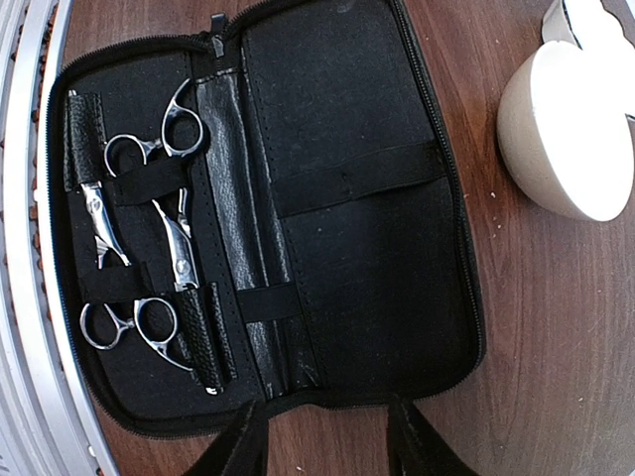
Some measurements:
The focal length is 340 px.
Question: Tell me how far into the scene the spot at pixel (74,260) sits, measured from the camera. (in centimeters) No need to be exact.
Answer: Approximately 15 cm.

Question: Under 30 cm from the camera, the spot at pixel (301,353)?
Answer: Yes

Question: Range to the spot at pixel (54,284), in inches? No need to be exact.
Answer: Close to 6 in.

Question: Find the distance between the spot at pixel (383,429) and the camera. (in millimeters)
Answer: Looks like 187 mm.

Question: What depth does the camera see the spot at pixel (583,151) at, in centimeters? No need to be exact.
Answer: The spot at pixel (583,151) sits about 15 cm away.

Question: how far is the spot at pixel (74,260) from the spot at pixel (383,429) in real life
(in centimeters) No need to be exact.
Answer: Estimated: 21 cm.

